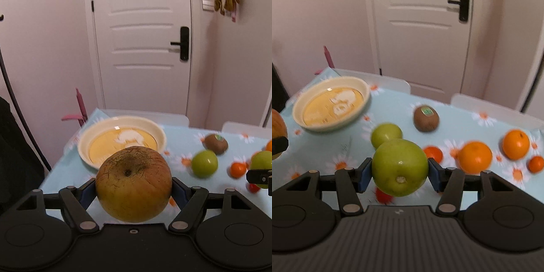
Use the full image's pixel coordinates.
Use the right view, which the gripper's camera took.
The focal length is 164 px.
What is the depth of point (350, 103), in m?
0.392
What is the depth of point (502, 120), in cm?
32.2
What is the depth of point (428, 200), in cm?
22.3
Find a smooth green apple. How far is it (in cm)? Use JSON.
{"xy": [400, 167], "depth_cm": 11.3}
